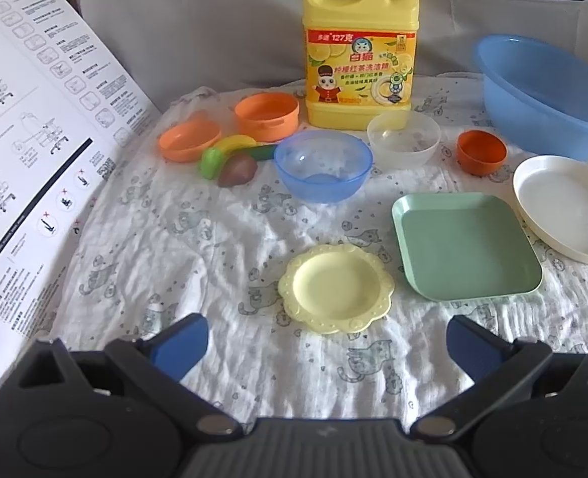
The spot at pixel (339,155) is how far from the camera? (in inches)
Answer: Depth: 17.2 inches.
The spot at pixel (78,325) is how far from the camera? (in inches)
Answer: Depth: 12.9 inches.
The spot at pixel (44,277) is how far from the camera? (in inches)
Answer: Depth: 15.3 inches.
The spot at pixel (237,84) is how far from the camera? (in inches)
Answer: Depth: 25.6 inches.
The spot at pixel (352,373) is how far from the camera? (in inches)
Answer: Depth: 10.7 inches.
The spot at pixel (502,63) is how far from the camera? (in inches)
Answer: Depth: 20.3 inches.
